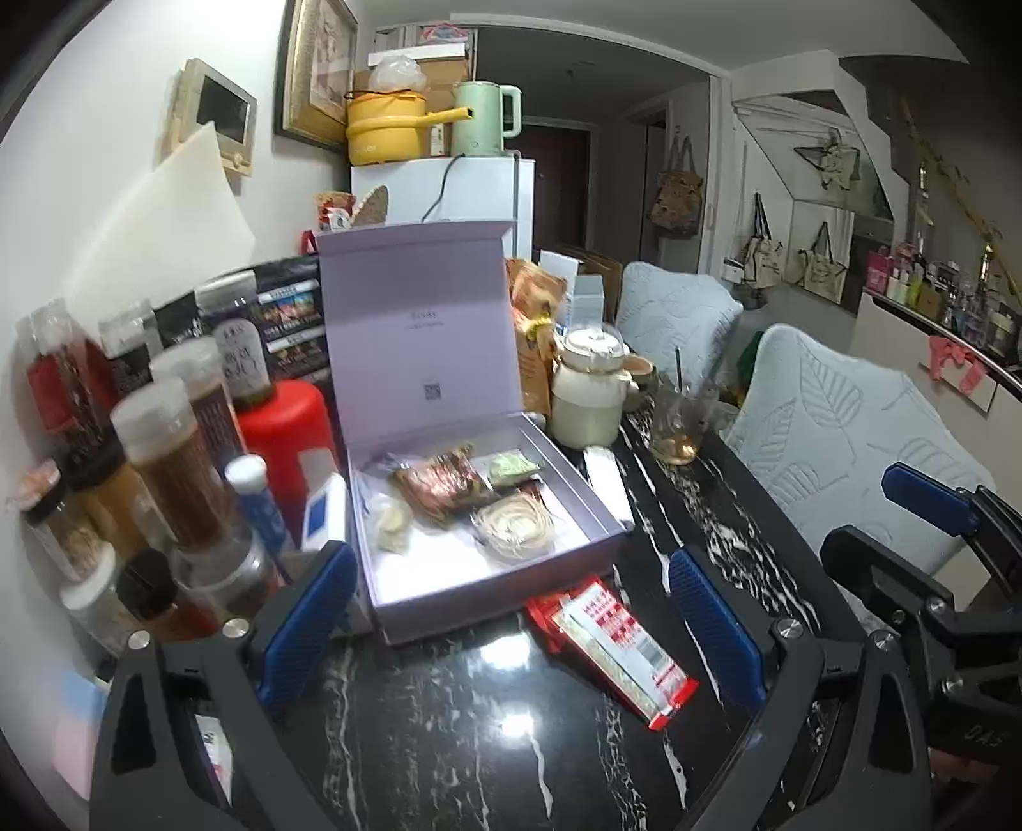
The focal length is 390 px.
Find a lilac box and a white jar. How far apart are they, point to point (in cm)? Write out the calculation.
Lilac box: at (416, 307), depth ~ 42.3 cm
White jar: at (591, 382), depth ~ 45.9 cm
Gap in the image plane ~ 21.9 cm
Depth gap = 45.9 - 42.3 = 3.6 cm
Distance = sqrt(gap in the image plane**2 + depth gap**2) = sqrt(21.9**2 + 3.6**2) = 22.2 cm
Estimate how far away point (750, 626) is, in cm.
6.5
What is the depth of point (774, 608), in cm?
29.7
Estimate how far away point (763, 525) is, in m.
0.40
